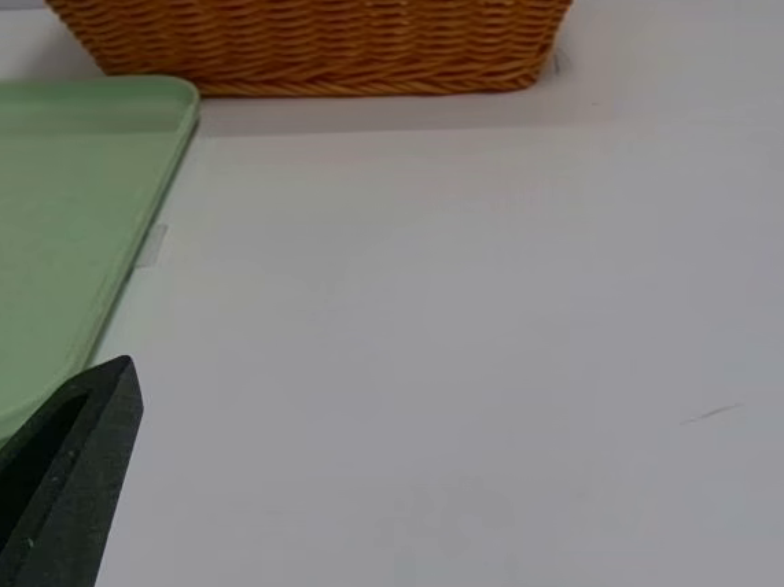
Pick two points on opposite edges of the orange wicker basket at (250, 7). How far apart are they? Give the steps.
Physical span ~ 24.4 cm
Edge pixels: (52, 9), (566, 9)
Apparent span = 566 - 52 = 514 px
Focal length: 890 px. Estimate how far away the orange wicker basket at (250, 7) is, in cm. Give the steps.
Depth = focal length * physical span / apparent span = 890 * 24.4 / 514 = 42.2 cm
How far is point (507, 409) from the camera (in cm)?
27.4
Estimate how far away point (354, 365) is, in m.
0.29
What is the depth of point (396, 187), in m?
0.38
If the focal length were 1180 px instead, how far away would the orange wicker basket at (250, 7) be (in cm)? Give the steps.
Depth = focal length * physical span / apparent span = 1180 * 24.4 / 514 = 56.0 cm
